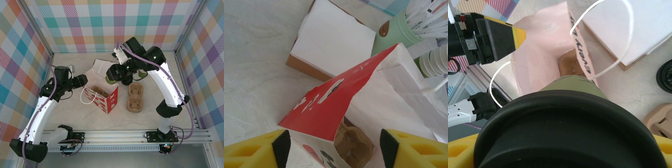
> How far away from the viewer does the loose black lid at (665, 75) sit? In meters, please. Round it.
It's 0.34 metres away.
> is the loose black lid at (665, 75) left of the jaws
No
